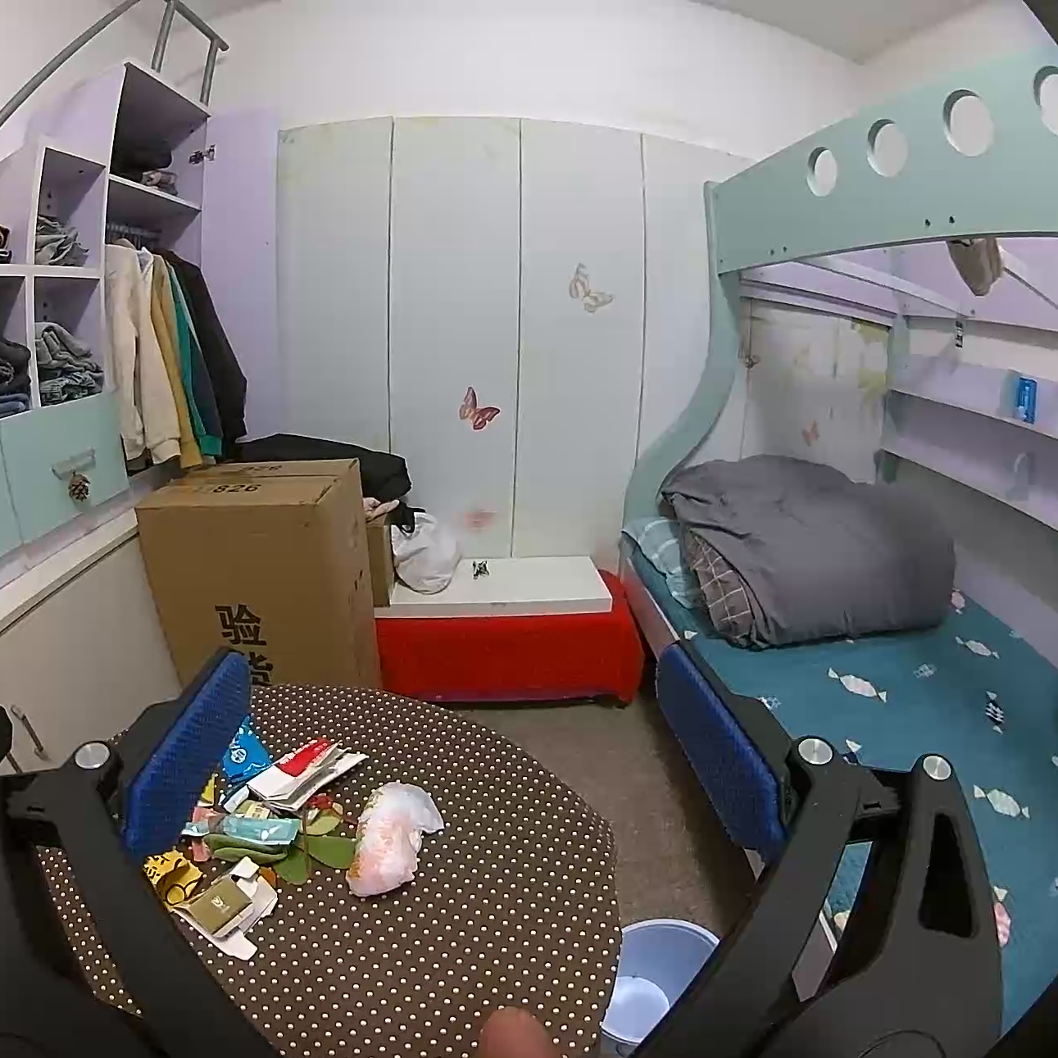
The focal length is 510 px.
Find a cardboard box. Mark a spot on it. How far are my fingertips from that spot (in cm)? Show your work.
Where the fingertips would meet: pixel (459, 645), depth ≈ 12.9 cm
Cardboard box: pixel (376, 530), depth ≈ 135.4 cm
Forward = object depth - fingertip depth = 135.4 - 12.9 = 122.5 cm
Right of the fingertips ≈ -21.2 cm
Down from the fingertips ≈ 3.0 cm
Total distance = √(forward² + right² + down²) = √(122.5² + (-21.2)² + 3.0²) = 124.4 cm
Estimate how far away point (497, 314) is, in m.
1.462
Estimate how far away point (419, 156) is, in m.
1.305
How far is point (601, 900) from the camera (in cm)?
29.7
